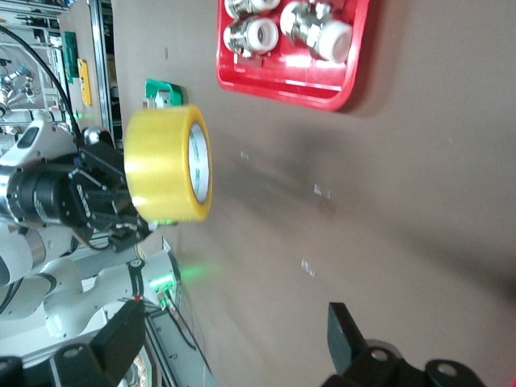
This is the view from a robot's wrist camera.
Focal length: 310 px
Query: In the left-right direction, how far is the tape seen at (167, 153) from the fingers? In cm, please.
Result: 6.2 centimeters left
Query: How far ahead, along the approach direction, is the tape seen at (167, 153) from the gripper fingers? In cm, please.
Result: 9.4 centimeters
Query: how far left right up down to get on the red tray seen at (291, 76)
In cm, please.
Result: 6.0 centimeters right, 19.7 centimeters up
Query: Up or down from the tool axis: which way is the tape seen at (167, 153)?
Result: up
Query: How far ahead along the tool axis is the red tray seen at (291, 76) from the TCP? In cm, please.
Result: 31.6 centimeters
